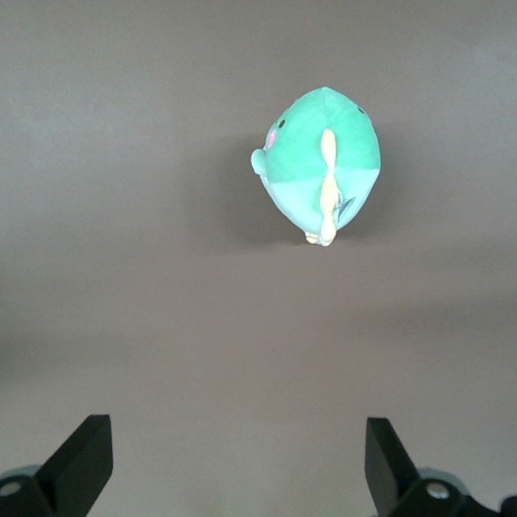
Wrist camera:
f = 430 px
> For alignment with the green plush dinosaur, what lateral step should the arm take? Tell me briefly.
2.0 in right.
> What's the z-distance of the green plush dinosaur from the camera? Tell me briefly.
It's 14.0 in away.
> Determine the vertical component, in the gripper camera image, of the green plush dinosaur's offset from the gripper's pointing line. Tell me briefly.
Go 4.8 in up.
